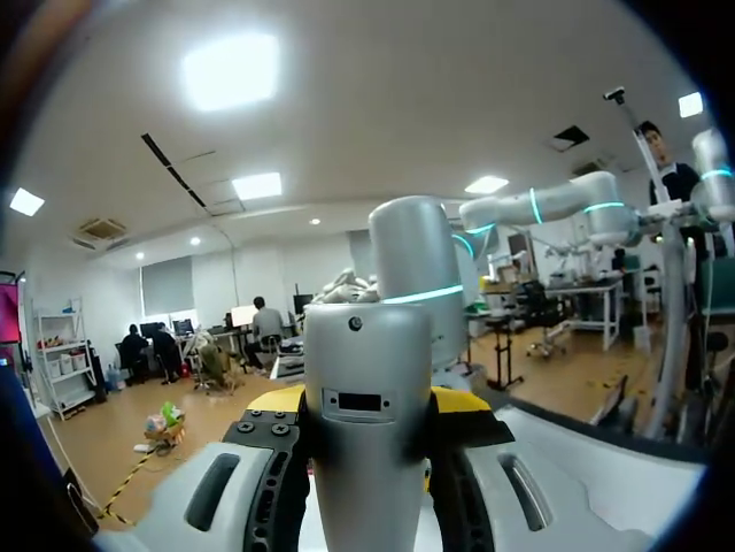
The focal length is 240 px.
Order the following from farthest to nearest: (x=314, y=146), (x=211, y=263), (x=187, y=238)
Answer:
(x=211, y=263), (x=187, y=238), (x=314, y=146)

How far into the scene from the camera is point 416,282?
0.25m

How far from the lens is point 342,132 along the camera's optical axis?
203.4 centimetres

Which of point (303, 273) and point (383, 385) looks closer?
point (383, 385)

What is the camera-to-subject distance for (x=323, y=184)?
3112mm

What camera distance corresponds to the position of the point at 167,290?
366.4 centimetres

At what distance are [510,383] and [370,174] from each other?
3.00 metres

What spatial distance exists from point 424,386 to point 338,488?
0.06 m

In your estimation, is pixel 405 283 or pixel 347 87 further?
pixel 347 87

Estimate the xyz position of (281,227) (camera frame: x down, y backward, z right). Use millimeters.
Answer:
(-1048, -4137, -1669)

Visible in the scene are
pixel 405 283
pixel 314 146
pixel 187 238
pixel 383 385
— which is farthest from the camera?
pixel 187 238

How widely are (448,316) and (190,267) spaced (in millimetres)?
5347

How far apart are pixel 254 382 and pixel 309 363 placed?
3902 millimetres

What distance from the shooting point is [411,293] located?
0.828 feet

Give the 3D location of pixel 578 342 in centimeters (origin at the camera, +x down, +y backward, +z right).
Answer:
(75.1, -227.2, 267.4)

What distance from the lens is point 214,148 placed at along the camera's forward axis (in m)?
1.66

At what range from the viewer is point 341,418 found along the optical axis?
0.07 metres

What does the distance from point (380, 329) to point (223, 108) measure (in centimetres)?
212.5

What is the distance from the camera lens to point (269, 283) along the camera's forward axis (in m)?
4.46

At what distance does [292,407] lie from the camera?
0.08 meters

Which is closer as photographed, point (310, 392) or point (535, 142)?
point (310, 392)

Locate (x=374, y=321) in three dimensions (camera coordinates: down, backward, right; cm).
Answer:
(1.2, -7.6, 0.0)

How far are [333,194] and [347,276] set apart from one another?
71.81 inches
